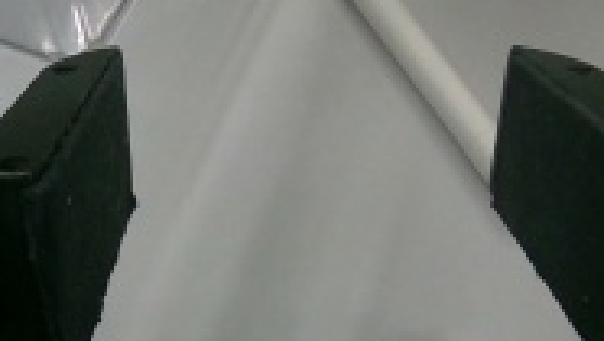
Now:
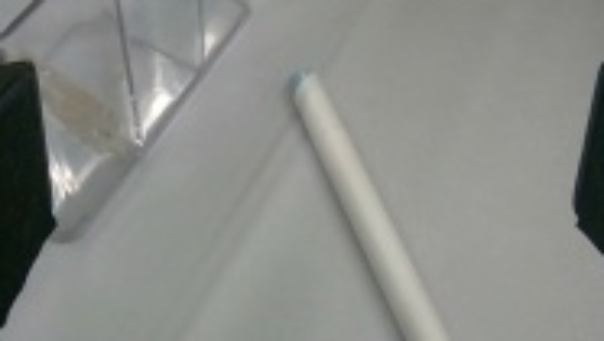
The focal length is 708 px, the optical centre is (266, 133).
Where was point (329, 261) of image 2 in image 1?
[347, 52]
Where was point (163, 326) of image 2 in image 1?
[193, 126]
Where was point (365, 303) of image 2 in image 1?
[389, 85]
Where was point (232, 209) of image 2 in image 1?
[243, 16]
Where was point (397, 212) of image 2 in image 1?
[407, 3]
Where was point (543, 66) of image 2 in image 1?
out of view
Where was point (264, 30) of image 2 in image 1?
out of view
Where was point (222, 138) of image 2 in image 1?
out of view
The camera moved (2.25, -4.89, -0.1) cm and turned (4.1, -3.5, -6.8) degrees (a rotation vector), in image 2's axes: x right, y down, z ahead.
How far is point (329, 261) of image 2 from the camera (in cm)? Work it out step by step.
Match in image 1: (347, 52)
Lens distortion: small
With the camera's turn undone = (347, 52) rotated by (-4.1, 3.5, 6.8) degrees = (397, 115)
Shift in y = 115 - 261 = -146 px
Pixels from centre = 115 - 133 = -18 px
Depth = (focal length × move down - pixels from centre × move ahead) / shift = (708 × (-4.89) - (-18) × (-0.1)) / (-146) = (-3462.12 - 1.8) / (-146) = -3463.92 / (-146) = 23.7 cm
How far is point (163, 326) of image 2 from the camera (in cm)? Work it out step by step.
Match in image 1: (193, 126)
Lens distortion: small
With the camera's turn undone = (193, 126) rotated by (-4.1, 3.5, 6.8) degrees = (235, 171)
Shift in y = 171 - 326 = -155 px
Pixels from centre = 171 - 133 = 38 px
Depth = (focal length × move down - pixels from centre × move ahead) / shift = (708 × (-4.89) - 38 × (-0.1)) / (-155) = (-3462.12 - (-3.8)) / (-155) = -3458.32 / (-155) = 22.3 cm
